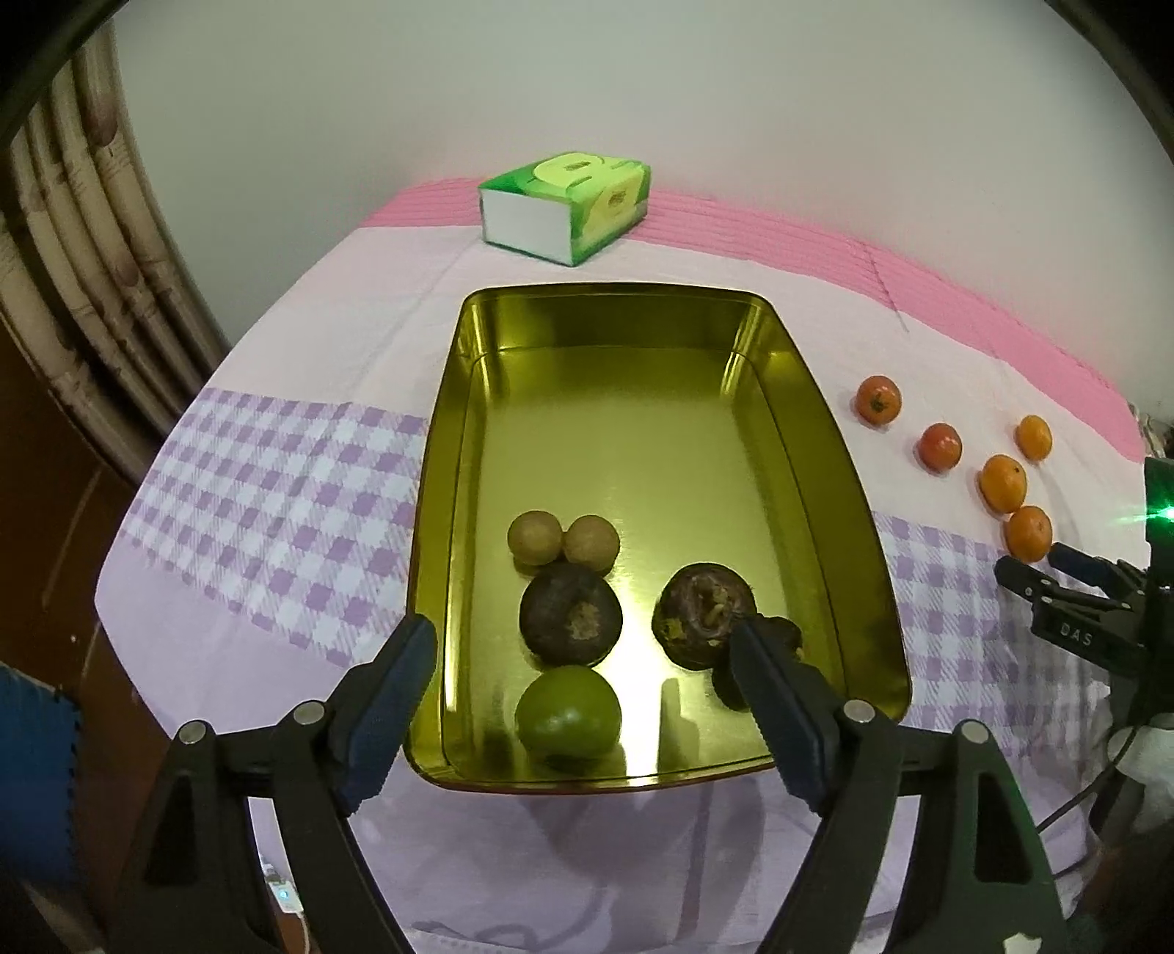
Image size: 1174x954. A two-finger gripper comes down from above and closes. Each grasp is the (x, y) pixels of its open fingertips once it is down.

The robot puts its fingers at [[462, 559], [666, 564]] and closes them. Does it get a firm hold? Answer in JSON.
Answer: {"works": false, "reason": "blocked"}

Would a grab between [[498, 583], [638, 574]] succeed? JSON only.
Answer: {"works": true}

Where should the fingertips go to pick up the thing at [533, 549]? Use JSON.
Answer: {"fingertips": [[505, 608], [643, 618]]}

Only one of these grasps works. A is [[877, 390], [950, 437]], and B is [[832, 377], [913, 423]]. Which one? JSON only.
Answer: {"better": "B", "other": "slips"}

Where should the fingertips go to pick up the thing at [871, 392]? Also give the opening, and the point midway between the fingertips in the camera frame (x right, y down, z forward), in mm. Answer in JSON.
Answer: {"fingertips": [[842, 384], [903, 434]], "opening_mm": 53, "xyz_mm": [187, -58, 246]}

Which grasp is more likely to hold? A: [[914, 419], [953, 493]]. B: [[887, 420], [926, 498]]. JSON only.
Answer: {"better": "A", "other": "misses"}

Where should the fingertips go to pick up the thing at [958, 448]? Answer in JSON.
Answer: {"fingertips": [[909, 425], [960, 484]]}

